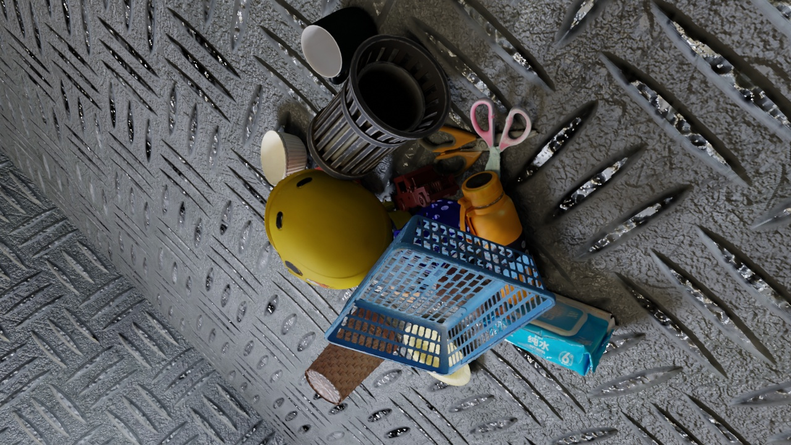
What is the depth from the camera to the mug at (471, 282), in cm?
105.7
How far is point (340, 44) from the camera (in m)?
0.868
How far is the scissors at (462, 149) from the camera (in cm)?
90.8
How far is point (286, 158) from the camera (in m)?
1.168
